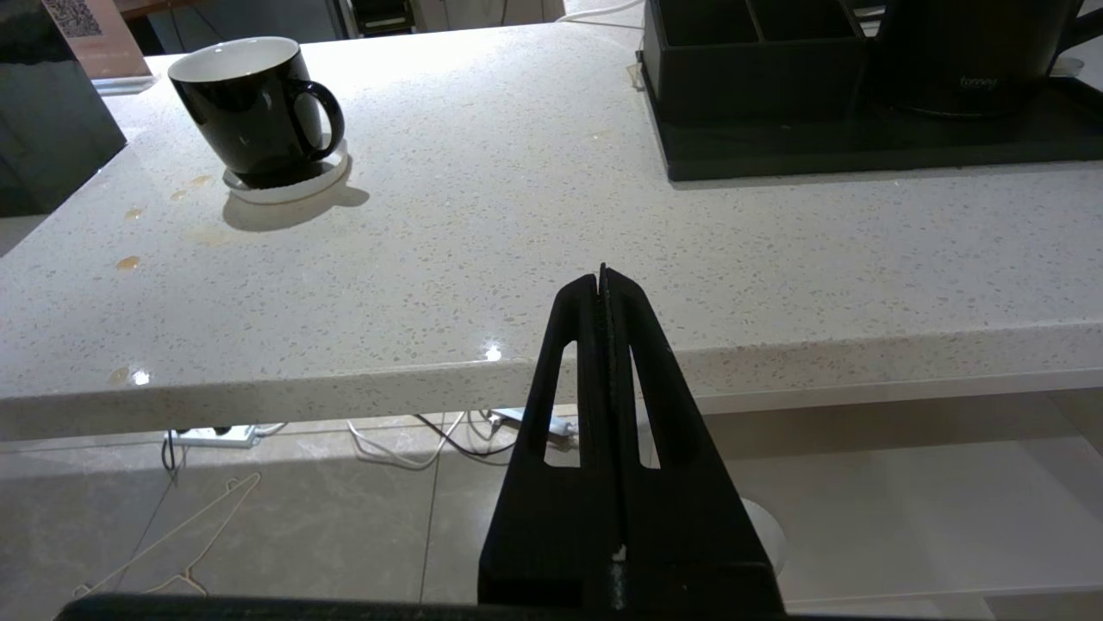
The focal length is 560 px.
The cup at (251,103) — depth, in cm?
The estimated depth of the cup at (251,103) from the camera is 38.0 centimetres.

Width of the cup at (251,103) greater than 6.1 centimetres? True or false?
true

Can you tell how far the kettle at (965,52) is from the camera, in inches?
The range from the camera to the kettle at (965,52) is 17.0 inches.

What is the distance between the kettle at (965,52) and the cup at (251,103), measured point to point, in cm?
distance from the kettle at (965,52) to the cup at (251,103) is roughly 53.6 centimetres

